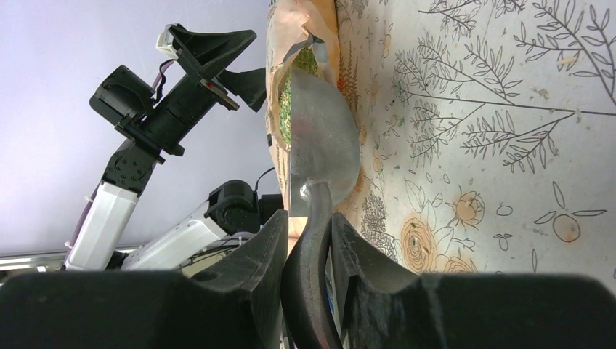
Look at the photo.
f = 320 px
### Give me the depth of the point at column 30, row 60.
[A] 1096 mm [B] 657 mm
[B]

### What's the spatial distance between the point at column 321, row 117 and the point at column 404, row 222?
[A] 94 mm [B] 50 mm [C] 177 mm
[A]

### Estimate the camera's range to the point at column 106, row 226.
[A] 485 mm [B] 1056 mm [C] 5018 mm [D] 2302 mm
[A]

